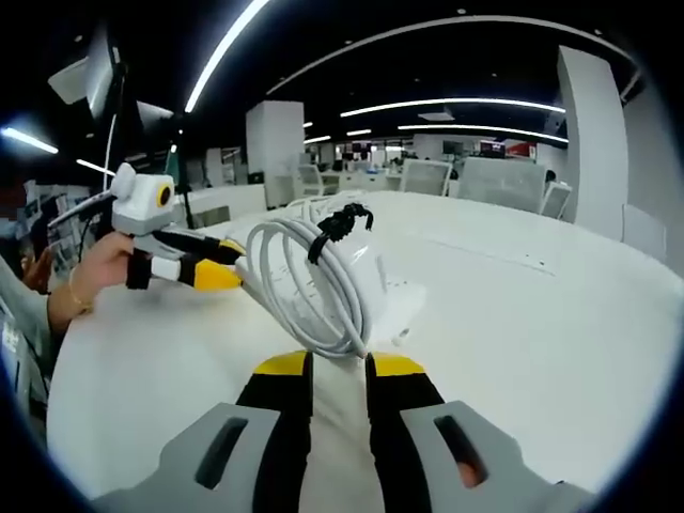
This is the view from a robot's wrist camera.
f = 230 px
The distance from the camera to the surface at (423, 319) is 0.178 metres.
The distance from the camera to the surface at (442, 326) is 0.167 metres.
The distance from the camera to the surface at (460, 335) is 0.154 metres.
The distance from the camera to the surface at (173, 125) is 1.160 metres.
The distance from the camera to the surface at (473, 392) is 0.103 metres.
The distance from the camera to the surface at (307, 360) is 0.097 metres.
